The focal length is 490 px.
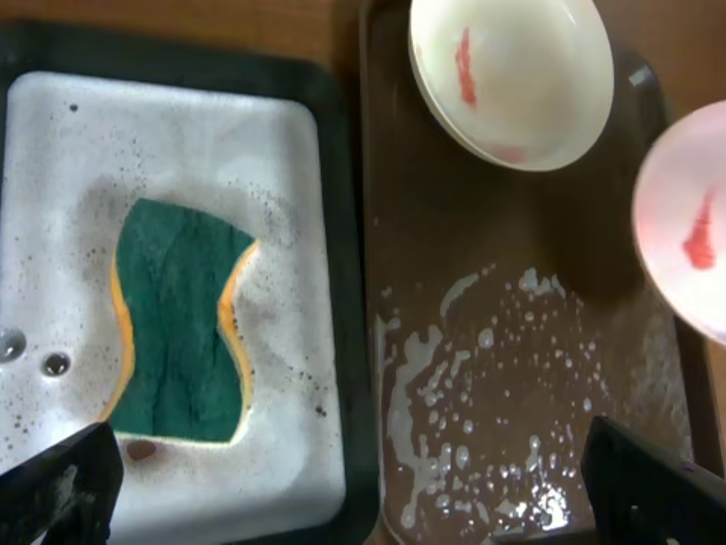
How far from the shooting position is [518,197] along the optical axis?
38.1 centimetres

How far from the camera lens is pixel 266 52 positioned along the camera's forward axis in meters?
0.328

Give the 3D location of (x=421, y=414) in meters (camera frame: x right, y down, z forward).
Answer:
(0.037, 0.089, 0.311)

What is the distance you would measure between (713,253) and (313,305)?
0.266 metres

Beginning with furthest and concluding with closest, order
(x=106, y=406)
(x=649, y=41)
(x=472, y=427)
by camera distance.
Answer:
1. (x=649, y=41)
2. (x=472, y=427)
3. (x=106, y=406)

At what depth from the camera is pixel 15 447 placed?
0.227 meters

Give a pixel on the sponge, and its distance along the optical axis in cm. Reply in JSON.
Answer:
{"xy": [179, 317], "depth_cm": 24.1}

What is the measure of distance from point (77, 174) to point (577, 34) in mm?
395

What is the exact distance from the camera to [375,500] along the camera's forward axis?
0.910ft

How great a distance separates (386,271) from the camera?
32.3 cm

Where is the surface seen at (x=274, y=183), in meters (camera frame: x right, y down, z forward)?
(-0.055, -0.055, 0.305)

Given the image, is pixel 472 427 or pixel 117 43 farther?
pixel 472 427

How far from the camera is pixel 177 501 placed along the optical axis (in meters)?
0.247

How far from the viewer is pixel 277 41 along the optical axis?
1.093 feet

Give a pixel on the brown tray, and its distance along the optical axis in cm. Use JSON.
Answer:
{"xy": [505, 317], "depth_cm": 35.2}

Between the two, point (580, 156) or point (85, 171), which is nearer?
point (85, 171)

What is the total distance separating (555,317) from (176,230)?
27.4 cm

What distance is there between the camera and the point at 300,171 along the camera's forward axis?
0.314 m

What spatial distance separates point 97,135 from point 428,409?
0.834ft
